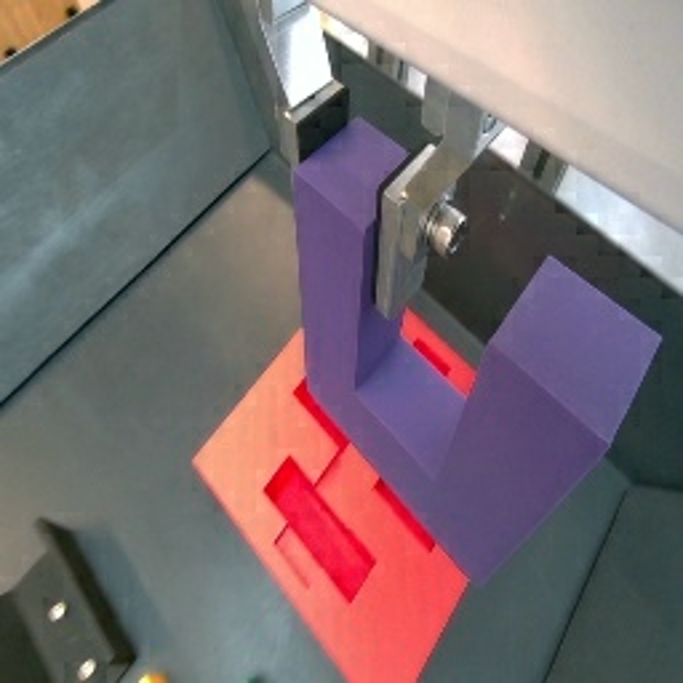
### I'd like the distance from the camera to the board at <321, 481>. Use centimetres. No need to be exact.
~38cm

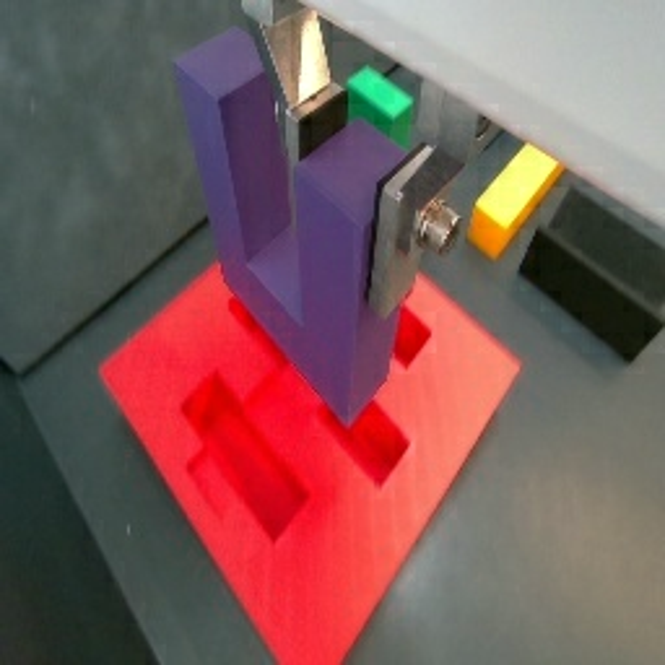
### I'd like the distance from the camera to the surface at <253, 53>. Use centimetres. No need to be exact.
~16cm

